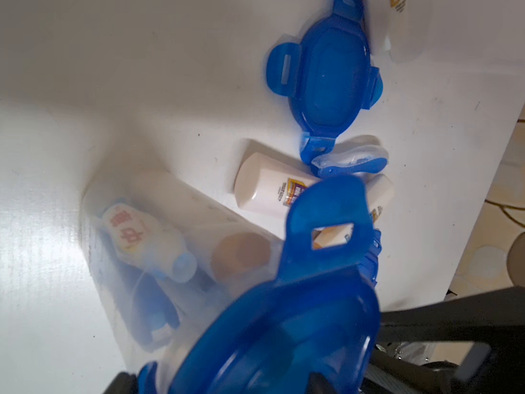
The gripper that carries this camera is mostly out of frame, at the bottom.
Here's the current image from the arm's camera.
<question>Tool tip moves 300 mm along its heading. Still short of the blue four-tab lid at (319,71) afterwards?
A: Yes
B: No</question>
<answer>B</answer>
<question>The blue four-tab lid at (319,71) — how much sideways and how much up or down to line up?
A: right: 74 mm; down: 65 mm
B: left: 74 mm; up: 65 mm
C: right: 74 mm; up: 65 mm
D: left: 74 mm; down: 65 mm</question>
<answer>C</answer>
